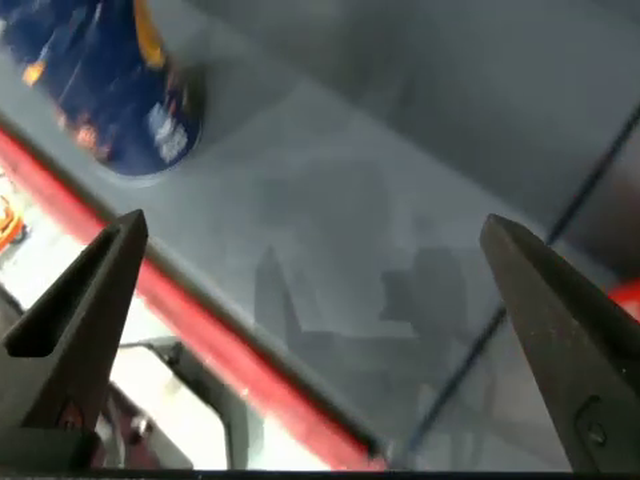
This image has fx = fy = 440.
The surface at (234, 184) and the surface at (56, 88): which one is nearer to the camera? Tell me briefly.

Closer: the surface at (56, 88)

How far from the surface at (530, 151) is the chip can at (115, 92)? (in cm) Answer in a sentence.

I get 23.5cm.

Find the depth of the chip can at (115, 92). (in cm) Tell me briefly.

Somewhere near 17.6cm.

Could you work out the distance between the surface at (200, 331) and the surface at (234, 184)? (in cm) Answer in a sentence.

It comes to 8.7cm.

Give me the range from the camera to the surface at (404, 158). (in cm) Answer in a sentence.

The depth is 26.9cm.

